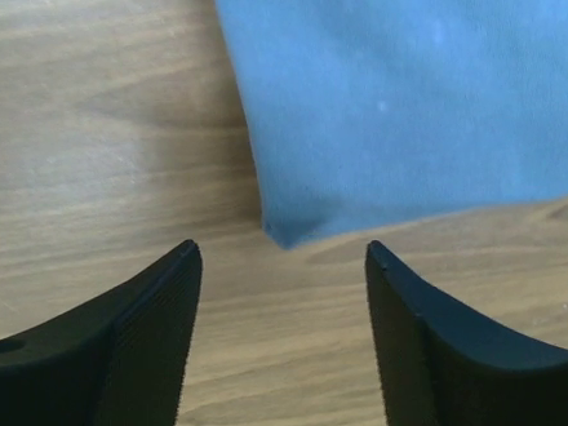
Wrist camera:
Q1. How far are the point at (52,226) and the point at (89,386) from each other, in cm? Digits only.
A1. 11.3

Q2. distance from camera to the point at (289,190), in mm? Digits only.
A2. 180

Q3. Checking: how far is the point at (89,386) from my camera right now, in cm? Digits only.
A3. 7.6

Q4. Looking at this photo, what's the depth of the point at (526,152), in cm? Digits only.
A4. 18.4

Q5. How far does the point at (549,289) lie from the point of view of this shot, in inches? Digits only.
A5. 8.4

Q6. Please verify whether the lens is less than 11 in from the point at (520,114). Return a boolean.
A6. True

